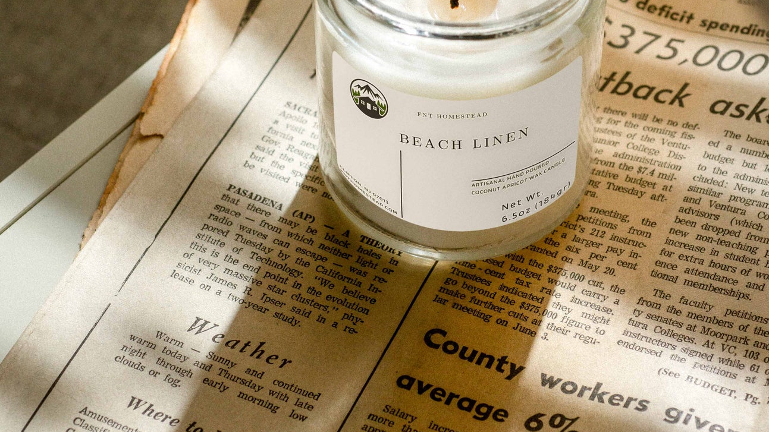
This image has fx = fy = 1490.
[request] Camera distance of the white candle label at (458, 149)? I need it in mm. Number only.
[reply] 362
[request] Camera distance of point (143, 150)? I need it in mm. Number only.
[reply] 422
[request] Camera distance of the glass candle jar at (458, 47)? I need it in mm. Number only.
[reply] 347
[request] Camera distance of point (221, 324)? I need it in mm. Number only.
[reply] 389
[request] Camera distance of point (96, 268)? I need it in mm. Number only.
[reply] 396
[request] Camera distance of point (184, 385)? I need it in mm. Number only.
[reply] 378
